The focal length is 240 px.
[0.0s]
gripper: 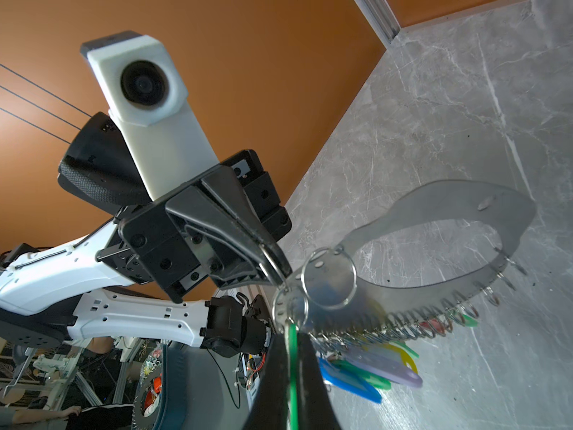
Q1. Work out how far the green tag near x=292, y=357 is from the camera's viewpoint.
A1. ~8.1 centimetres

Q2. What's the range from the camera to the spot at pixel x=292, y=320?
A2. ~10.4 centimetres

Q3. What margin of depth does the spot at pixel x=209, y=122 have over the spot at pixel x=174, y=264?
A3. ~45.3 centimetres

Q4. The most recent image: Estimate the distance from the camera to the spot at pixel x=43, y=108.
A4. ~50.0 centimetres

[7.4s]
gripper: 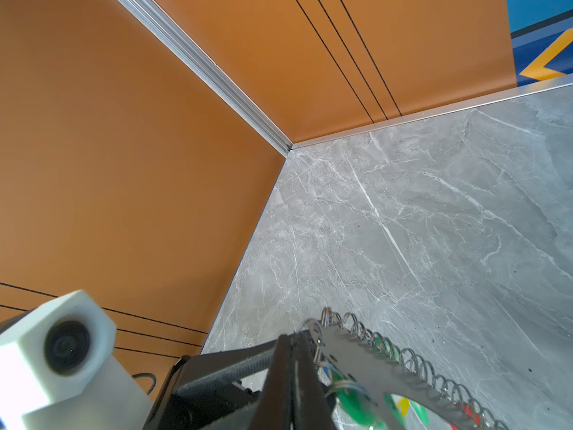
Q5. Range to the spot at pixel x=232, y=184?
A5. ~75.1 centimetres

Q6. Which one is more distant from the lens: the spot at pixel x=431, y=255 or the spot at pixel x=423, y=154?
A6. the spot at pixel x=423, y=154

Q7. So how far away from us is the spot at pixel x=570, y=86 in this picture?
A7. ~33.1 centimetres

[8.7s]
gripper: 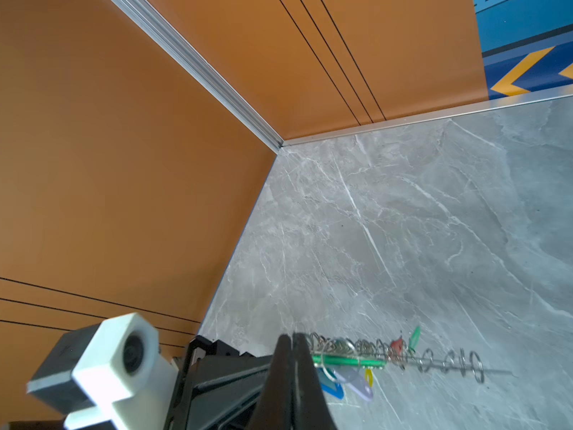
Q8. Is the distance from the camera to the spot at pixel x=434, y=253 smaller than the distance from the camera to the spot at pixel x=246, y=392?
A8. no

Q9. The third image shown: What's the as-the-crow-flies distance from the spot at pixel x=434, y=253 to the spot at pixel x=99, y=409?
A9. ~41.3 centimetres

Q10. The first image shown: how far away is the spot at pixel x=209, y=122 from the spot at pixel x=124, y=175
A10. ~45.8 centimetres

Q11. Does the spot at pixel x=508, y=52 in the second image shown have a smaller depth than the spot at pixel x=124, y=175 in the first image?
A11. no

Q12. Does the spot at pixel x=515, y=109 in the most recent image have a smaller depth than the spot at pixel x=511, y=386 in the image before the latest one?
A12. no

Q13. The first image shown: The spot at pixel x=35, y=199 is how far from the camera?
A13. ~55.4 centimetres

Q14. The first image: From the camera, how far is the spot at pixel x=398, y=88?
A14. ~52.9 centimetres

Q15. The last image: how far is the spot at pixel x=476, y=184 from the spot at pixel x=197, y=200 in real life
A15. ~66.9 centimetres

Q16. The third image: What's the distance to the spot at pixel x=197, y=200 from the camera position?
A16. ~72.6 centimetres

